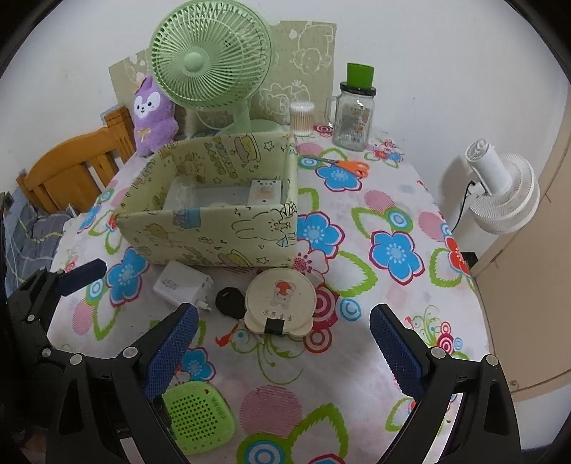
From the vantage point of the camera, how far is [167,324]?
85 mm

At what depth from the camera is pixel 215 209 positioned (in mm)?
176

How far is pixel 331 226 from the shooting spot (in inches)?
11.47

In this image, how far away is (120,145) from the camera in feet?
1.547

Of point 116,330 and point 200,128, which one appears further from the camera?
point 200,128

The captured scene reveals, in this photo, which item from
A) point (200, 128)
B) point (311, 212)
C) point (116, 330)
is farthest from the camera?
point (200, 128)

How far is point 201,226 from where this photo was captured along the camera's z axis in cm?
18.9

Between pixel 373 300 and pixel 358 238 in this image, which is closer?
pixel 373 300

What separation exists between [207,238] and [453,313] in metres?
0.300

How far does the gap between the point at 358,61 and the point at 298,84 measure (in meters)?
0.162

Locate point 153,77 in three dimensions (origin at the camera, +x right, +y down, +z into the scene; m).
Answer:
(-0.231, -0.297, 0.252)

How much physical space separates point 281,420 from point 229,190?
310mm

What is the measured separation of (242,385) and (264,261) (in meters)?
0.132

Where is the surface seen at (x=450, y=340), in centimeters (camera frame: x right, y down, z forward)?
(19.6, 11.3, 18.5)

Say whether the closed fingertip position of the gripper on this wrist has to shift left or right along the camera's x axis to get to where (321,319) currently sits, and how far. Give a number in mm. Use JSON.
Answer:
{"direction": "right", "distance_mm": 37}

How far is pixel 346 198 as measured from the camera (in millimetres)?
324

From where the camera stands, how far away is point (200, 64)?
0.717ft

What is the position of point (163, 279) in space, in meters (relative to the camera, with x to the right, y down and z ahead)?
(-0.135, 0.039, 0.220)

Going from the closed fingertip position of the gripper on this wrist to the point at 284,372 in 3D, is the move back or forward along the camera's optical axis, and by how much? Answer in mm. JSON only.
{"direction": "forward", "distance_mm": 55}

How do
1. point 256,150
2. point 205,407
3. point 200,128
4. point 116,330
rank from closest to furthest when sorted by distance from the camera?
point 205,407, point 116,330, point 256,150, point 200,128

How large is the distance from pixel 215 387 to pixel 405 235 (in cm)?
30.2

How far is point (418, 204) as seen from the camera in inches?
12.56

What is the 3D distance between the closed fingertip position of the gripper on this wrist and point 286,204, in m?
0.085

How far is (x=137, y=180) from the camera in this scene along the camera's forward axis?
0.721 feet

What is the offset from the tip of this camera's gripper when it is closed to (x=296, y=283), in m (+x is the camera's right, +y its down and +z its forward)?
(0.012, 0.005, 0.103)

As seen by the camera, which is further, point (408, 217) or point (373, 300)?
point (408, 217)

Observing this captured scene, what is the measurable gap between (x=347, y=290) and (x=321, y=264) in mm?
44
